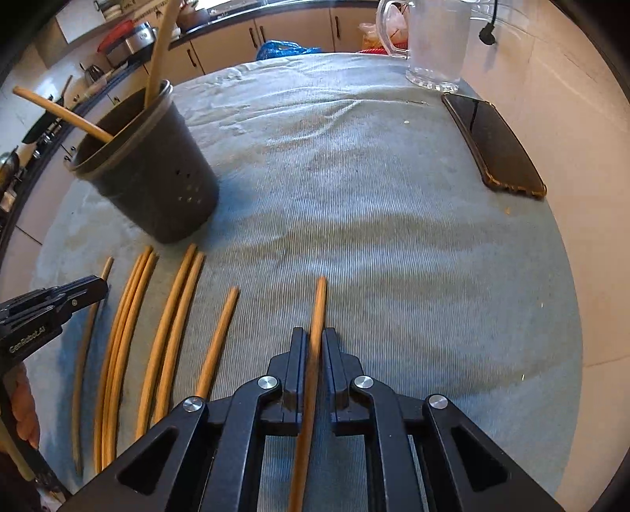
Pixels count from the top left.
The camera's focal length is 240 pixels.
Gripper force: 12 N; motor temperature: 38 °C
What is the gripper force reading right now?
The gripper force reading is 12 N.
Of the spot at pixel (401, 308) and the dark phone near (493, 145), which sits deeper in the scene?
I'd go with the dark phone near (493, 145).
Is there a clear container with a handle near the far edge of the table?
Yes, there is.
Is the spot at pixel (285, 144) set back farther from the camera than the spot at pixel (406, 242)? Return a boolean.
True
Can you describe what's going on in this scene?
A black gripper is reaching over a round table covered with a blue-grey cloth, with a wooden stick between its jaws. More sticks lie on the cloth near a dark cup, and a phone rests near the table's edge. Kitchen cabinets and a counter are visible in the background, and another black tool with a hand near it shows on the left.
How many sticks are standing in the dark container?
Two sticks are standing in the dark container.
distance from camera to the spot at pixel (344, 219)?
15.6 cm from the camera.
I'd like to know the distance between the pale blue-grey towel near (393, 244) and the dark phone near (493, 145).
About 17.2 cm apart.
